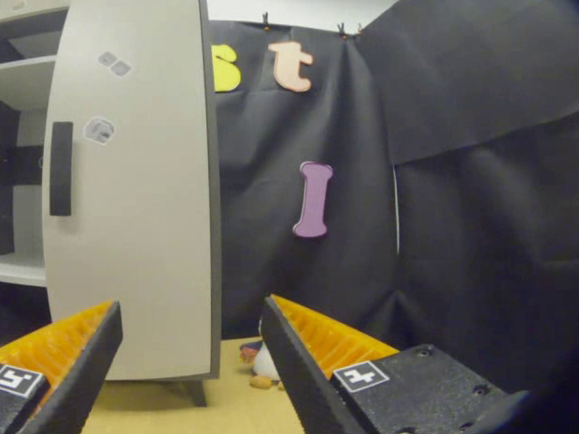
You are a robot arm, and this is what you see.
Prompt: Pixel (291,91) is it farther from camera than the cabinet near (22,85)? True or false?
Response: True.

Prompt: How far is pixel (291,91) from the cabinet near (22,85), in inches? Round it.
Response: 36 inches.

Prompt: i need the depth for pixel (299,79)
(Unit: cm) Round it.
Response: 107 centimeters.

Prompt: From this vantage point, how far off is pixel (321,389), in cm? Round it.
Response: 8 centimeters.

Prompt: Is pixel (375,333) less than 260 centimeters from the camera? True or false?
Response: True.

